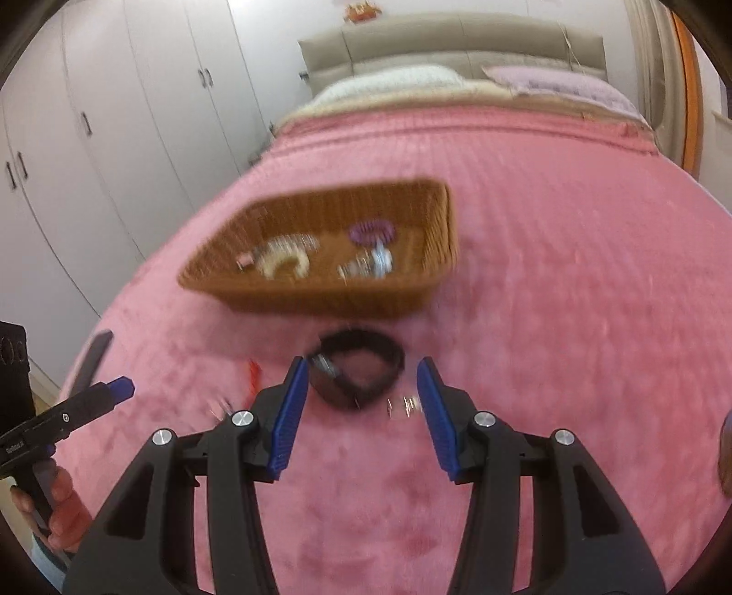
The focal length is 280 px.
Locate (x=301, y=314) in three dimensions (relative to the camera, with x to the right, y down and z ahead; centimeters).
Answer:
(-6.2, 1.6, 26.9)

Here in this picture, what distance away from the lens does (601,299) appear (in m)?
0.199

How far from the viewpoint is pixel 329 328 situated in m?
0.249

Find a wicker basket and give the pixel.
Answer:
(298, 302)

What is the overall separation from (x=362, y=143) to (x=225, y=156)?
1.151 meters

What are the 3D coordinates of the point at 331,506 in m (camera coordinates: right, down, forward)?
(-0.021, 0.130, 0.140)

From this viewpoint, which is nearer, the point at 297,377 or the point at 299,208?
the point at 297,377

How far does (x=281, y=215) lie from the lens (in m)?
0.368

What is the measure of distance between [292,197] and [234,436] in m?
0.341

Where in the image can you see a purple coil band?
(373, 230)

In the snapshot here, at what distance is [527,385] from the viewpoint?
16.9 cm

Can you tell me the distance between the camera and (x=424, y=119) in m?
0.825

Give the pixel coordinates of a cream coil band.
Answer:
(284,263)

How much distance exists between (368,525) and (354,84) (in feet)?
4.389

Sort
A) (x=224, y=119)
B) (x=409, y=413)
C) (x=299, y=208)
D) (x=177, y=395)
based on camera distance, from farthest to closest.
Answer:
(x=224, y=119), (x=299, y=208), (x=177, y=395), (x=409, y=413)

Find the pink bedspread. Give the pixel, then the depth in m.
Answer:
(572, 284), 0.221 m

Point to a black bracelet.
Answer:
(357, 373)

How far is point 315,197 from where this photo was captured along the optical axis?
0.345m

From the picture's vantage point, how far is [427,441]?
161mm

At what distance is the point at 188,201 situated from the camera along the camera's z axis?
1.207 m

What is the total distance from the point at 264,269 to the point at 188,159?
1.384 meters

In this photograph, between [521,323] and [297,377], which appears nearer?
[297,377]
